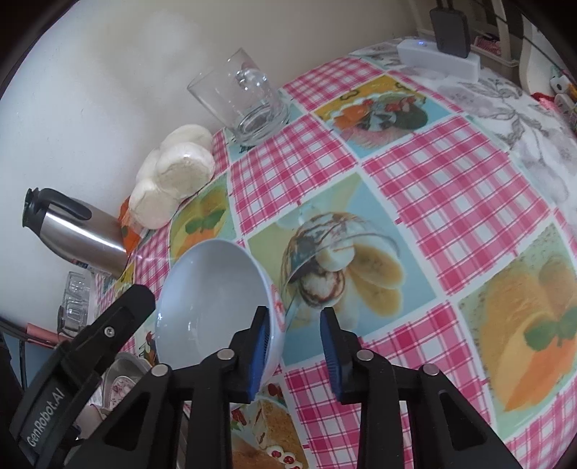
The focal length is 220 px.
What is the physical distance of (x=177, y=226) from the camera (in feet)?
0.907

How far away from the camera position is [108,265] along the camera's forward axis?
33.3cm

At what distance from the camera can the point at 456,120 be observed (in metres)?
0.137

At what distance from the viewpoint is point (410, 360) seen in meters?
0.110

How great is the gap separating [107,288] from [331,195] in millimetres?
542

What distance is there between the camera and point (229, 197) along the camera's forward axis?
236 mm

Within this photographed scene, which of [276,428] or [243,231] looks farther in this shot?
[243,231]

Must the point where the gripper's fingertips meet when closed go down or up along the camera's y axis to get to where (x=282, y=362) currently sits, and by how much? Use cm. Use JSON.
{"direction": "down", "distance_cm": 4.3}

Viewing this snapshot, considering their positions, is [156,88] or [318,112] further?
[156,88]

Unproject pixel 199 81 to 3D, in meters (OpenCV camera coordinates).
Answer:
(-0.096, -0.180, 0.163)

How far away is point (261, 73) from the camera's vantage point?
0.159 metres

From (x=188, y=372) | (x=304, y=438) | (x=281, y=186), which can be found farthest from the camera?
(x=281, y=186)

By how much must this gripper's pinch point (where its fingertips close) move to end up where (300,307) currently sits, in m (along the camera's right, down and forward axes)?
(0.005, 0.002, 0.029)

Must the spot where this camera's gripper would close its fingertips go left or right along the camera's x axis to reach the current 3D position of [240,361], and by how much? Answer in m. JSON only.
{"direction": "left", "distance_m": 0.020}

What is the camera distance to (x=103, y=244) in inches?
12.33

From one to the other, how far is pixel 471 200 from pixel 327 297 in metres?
0.130

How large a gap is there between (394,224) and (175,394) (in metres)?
0.157

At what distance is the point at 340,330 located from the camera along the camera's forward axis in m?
0.091

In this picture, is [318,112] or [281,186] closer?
[281,186]

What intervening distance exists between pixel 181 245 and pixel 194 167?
0.330ft

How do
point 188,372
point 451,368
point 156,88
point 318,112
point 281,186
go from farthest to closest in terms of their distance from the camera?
1. point 156,88
2. point 318,112
3. point 281,186
4. point 451,368
5. point 188,372

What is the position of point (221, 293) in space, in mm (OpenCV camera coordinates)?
(-54, 30, 160)

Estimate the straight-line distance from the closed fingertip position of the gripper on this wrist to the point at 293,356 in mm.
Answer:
41

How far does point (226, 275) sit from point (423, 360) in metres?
0.145

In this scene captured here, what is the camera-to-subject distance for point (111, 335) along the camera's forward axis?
7.1 centimetres

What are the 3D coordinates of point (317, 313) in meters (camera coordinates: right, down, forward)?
(0.018, 0.041, 0.150)

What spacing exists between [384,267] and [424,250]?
0.030 meters
